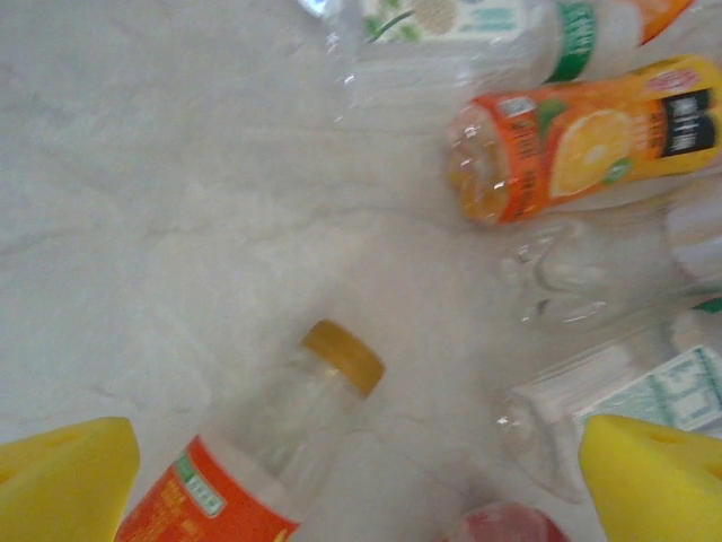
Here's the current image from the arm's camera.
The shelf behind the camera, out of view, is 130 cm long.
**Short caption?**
Drink bottles beneath yellow gripper fingers

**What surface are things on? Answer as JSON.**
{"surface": "pale grey, marble-like"}

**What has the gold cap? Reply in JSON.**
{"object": "plastic bottle"}

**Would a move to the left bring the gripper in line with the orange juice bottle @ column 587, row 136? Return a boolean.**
False

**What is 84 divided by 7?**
84 divided by 7 is 12.

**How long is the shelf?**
The shelf is 130 cm long.

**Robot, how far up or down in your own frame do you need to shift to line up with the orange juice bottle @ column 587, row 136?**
Up: 4.0 cm.

